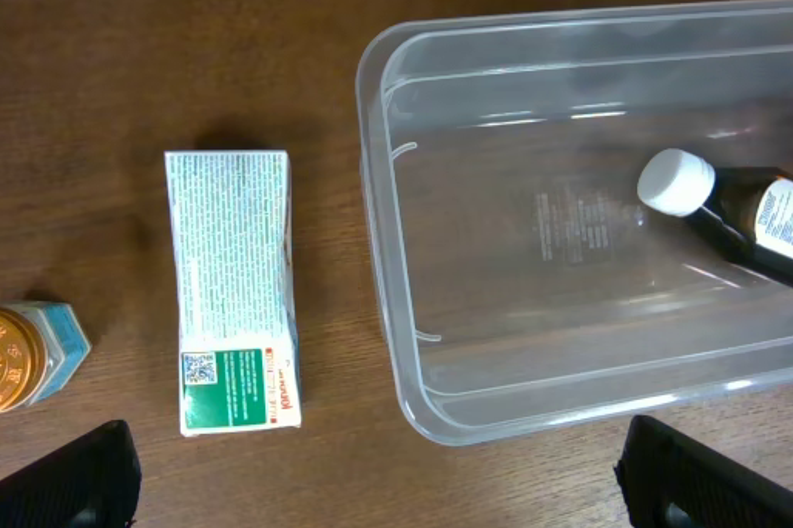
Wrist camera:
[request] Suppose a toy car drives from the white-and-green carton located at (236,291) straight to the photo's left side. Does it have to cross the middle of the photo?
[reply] no
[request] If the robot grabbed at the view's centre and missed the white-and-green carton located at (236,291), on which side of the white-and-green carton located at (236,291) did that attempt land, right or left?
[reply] right
